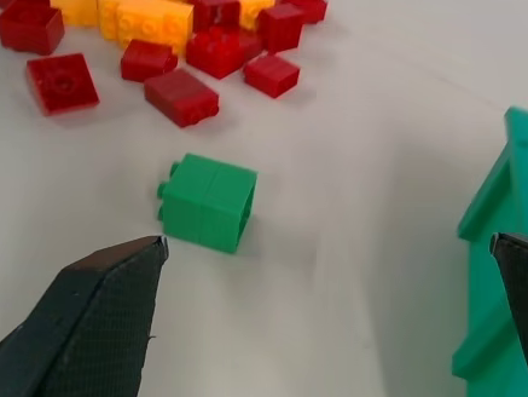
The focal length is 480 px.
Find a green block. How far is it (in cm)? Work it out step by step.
Location: (208, 194)
Endpoints: (193, 241), (216, 161)
Size in pixels = √((216 − 193)² + (241 − 161)²) = 83 px
Real size ≈ 4.2 cm
Distance from the camera = focal length × real size ÷ size in pixels = 480 × 4.2 ÷ 83 = 24.3 cm
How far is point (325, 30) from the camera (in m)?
0.436
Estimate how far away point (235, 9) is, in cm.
37.5
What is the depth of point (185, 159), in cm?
23.9
